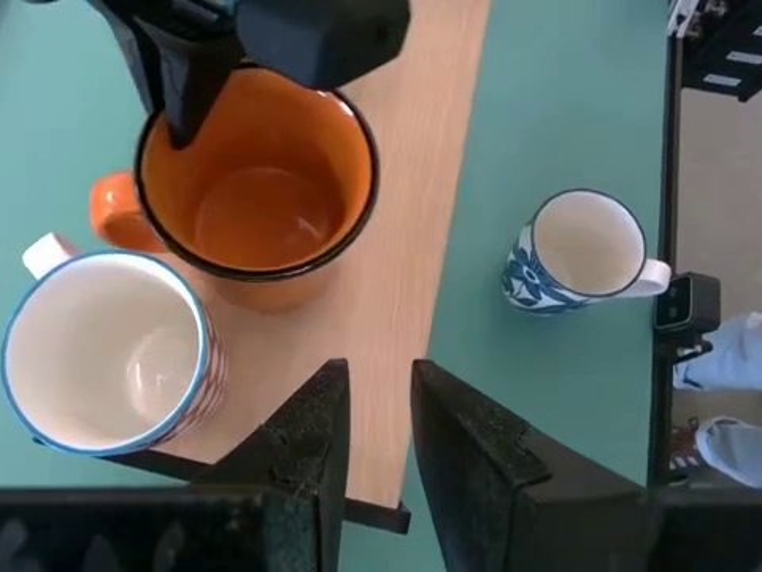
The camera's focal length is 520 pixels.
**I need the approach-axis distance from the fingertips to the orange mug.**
About 20.1 cm.

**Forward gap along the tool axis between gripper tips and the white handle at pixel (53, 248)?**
About 12.6 cm.

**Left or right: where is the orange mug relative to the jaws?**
Left.

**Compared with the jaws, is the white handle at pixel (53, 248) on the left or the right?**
Left.

